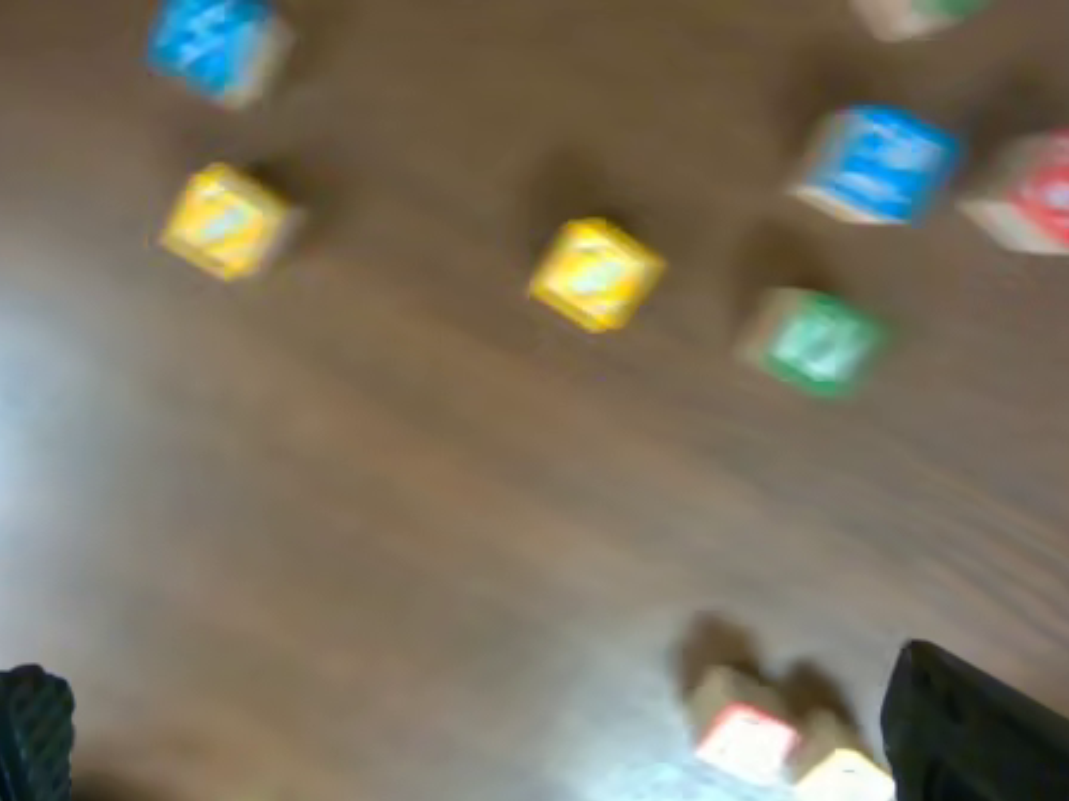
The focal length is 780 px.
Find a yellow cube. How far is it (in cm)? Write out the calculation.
Position in the image: (592, 282)
Edge pixels: (571, 317), (624, 232)
Size in pixels = √((624 - 571)² + (317 - 232)²) = 100 px
Actual size ≈ 3.5 cm
Depth = focal length · actual size / size in pixels = 780 · 3.5 / 100 = 27.3 cm
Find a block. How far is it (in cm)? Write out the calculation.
Position in the image: (812, 342)
Edge pixels: (791, 382), (836, 298)
Size in pixels = √((836 - 791)² + (382 - 298)²) = 95 px
Actual size ≈ 3.3 cm
Depth = focal length · actual size / size in pixels = 780 · 3.3 / 95 = 27.1 cm
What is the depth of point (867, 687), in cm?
33.9
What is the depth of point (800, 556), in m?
0.33
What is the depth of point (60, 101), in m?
0.31
